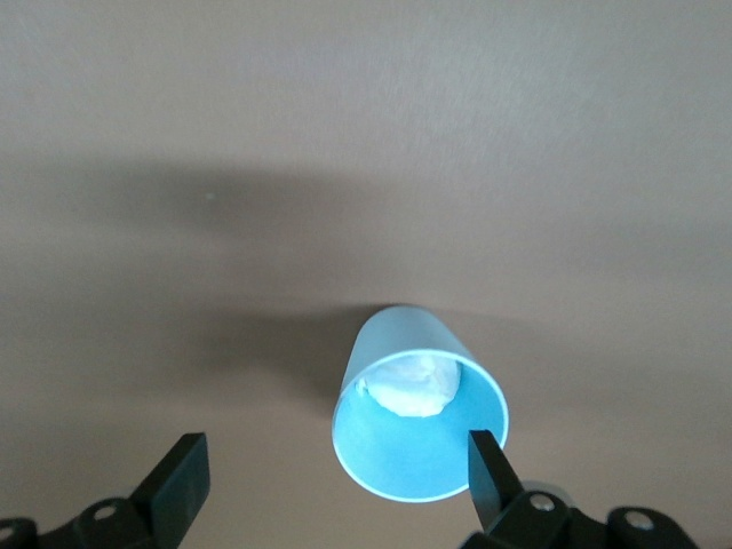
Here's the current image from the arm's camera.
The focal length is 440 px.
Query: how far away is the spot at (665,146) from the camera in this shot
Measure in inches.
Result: 9.2
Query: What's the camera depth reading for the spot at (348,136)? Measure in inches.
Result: 9.0
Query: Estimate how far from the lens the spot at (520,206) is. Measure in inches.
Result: 9.5
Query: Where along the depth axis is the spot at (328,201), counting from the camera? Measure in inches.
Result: 9.4
